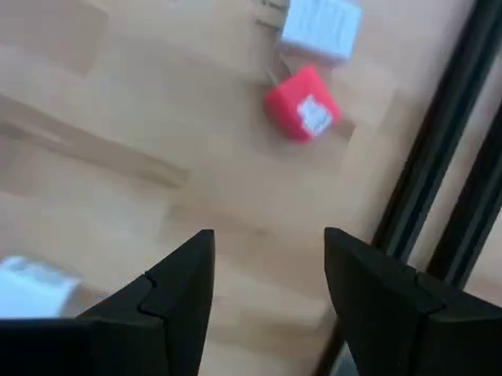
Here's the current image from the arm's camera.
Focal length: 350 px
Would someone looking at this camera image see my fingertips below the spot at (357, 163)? Yes.
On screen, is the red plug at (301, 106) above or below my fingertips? In the picture, the red plug at (301, 106) is above the fingertips.
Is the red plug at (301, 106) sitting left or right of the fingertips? right
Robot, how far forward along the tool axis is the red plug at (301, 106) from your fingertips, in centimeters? About 11.9 cm, forward only.
